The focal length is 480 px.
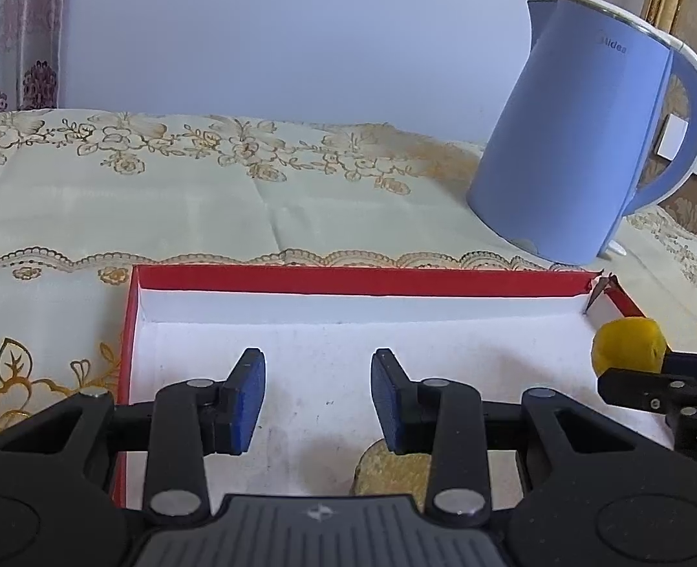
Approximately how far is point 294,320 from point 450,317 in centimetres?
9.9

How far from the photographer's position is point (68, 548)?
4.9 cm

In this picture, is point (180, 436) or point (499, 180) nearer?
point (180, 436)

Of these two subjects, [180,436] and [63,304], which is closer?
[180,436]

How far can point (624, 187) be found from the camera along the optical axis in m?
0.40

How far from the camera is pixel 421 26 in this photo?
2.860 ft

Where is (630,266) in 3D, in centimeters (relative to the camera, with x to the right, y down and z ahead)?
(30.2, -1.2, 45.5)

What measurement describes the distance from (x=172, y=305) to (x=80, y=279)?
0.06 metres

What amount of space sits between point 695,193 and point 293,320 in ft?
3.31

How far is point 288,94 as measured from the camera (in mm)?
988

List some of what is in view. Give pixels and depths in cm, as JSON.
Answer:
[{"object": "tray", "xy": [355, 279], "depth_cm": 26.2}]

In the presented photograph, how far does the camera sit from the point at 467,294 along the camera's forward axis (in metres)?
0.29

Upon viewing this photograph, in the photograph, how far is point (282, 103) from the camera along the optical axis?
1.00 m

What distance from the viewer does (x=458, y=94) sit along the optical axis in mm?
946

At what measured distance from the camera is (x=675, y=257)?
0.52 metres

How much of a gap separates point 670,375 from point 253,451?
19.3 centimetres

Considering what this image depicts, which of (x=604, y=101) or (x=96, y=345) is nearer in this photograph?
(x=96, y=345)

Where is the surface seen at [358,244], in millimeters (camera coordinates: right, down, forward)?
(7, -28, 347)
